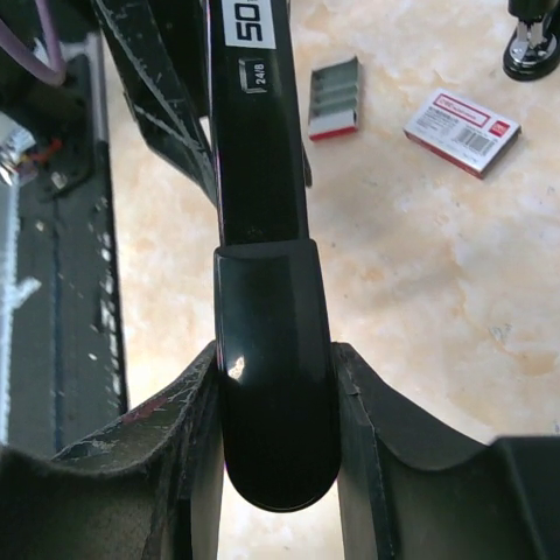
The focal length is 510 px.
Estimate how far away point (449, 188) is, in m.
0.336
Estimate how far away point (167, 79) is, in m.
0.224
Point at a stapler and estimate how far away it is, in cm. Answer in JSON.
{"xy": [540, 28], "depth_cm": 31.5}
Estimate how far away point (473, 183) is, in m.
0.330
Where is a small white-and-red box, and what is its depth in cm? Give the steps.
Position in the image: (454, 127)
Edge pixels: (445, 159), (476, 104)
Size in pixels = √((476 − 445)² + (159 − 104)²) = 63 px
Actual size ≈ 4.3 cm
Distance from the camera = focal length × actual size ÷ size in pixels = 510 × 4.3 ÷ 63 = 34.8 cm
